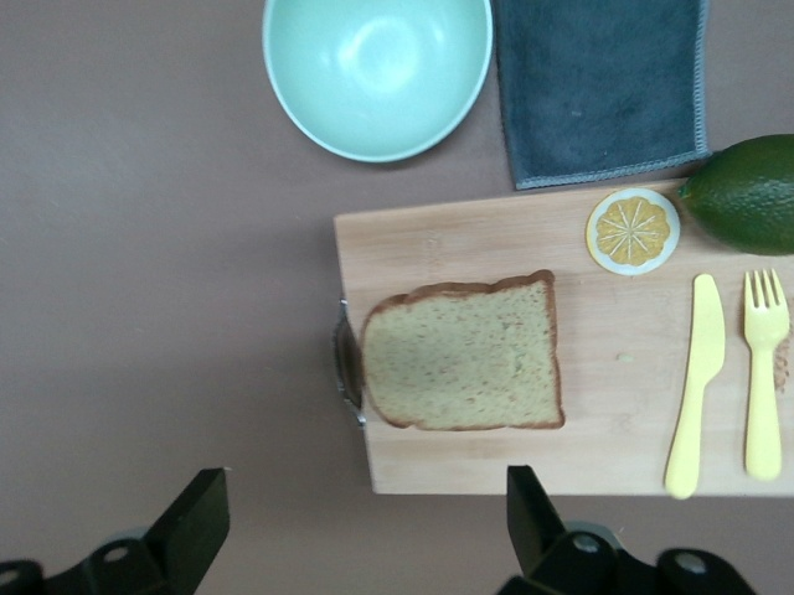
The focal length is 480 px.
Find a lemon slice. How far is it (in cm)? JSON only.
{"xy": [633, 226], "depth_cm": 31.5}
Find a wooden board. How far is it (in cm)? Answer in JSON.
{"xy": [624, 325], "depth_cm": 33.7}
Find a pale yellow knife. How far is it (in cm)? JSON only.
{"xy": [707, 343], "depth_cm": 32.9}
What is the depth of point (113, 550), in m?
0.10
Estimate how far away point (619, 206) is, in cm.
31.3
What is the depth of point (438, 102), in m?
0.30
